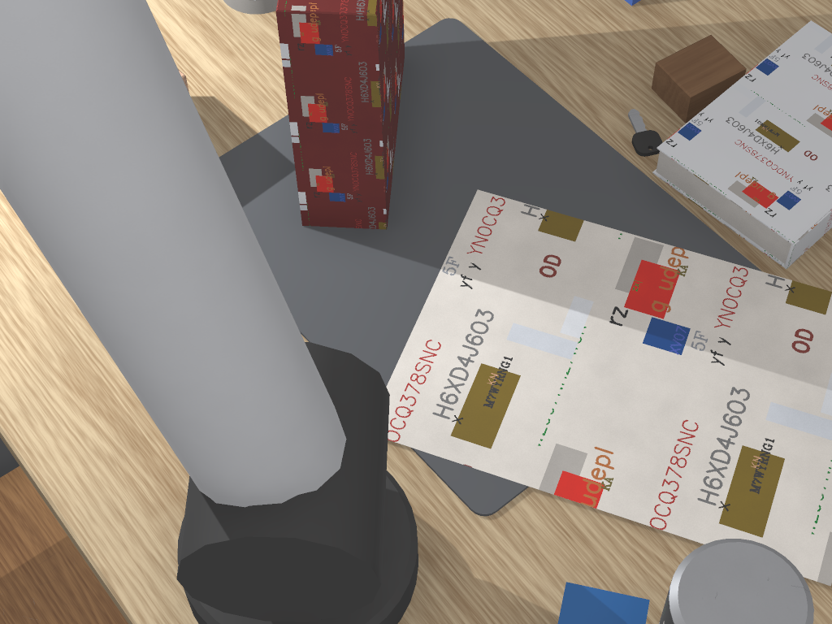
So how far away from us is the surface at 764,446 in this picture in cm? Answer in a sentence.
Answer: It's 95.7 cm away.
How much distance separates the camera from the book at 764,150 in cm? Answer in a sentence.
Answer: The book at 764,150 sits about 106.1 cm away.
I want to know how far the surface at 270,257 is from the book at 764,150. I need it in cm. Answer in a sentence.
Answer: They're about 35.0 cm apart.
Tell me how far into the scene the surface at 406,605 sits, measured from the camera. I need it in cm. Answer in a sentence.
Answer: That's 89.4 cm.
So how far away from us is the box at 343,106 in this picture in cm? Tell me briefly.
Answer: Estimated at 95.5 cm.
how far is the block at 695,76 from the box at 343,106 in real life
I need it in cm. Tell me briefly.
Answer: Estimated: 28.7 cm.
